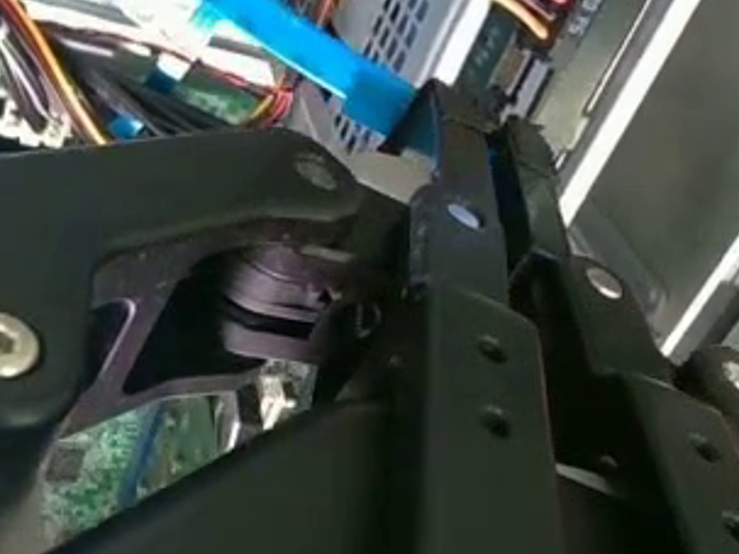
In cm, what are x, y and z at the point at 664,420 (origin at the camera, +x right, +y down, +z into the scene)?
(2.8, 1.4, 9.3)

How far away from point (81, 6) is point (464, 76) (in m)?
0.171

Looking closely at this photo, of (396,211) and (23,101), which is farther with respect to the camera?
(23,101)

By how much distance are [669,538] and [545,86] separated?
129 millimetres

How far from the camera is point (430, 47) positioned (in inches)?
7.93

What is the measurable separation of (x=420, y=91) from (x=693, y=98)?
5.44 inches

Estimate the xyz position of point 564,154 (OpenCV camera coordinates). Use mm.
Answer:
(42, -27, 208)

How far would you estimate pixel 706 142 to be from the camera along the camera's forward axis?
253 mm

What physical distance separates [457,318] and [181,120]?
0.198m

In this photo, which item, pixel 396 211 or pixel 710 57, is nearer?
pixel 396 211

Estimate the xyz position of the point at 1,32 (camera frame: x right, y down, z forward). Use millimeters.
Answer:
(-92, -61, 240)

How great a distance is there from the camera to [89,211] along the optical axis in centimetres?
8.7

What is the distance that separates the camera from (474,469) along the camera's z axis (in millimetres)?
76

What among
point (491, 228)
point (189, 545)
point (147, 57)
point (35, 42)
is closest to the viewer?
point (189, 545)

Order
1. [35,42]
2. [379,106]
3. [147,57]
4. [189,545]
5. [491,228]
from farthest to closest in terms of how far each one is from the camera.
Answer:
[147,57] > [35,42] > [379,106] > [491,228] > [189,545]

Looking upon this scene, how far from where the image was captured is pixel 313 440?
0.082 metres

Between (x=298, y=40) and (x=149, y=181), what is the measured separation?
0.211 feet

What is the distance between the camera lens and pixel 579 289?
12.0cm

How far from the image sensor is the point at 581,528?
3.39 inches

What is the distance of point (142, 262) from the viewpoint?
90mm

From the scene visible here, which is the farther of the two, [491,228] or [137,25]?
[137,25]

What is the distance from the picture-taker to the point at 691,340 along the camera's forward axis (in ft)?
0.763

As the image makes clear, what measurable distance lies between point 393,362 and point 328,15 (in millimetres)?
184
